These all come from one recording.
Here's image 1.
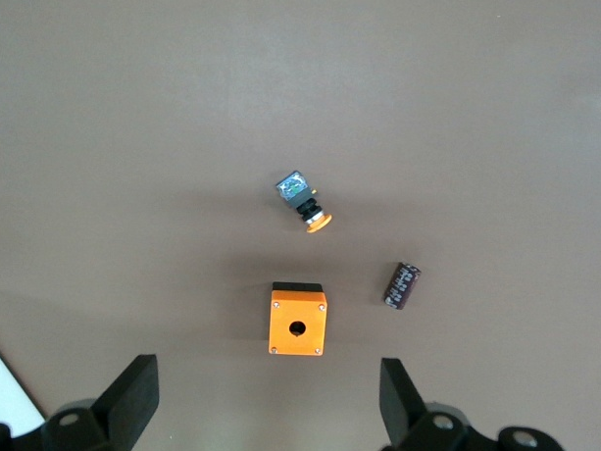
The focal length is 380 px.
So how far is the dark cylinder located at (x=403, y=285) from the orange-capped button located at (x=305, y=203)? 18.0 cm
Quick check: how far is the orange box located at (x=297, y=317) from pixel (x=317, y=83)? 30.2 cm
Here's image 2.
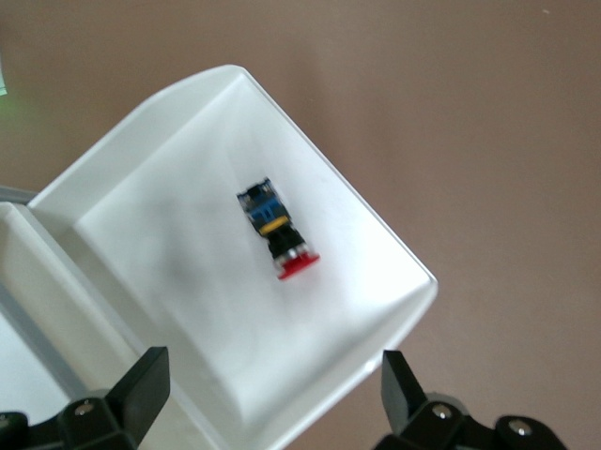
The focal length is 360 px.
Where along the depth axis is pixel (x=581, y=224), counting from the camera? 42.5 cm
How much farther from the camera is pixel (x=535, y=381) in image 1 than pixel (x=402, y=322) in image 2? 32.4 cm
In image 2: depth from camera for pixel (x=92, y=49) 50.7 cm
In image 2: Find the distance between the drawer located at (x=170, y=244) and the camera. 32.5 cm
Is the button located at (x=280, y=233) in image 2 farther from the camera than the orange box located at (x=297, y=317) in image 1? no
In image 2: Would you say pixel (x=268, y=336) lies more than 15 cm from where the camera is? yes
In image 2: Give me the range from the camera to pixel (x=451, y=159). 44.5 cm
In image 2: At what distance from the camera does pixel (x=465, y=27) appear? 45.3 cm
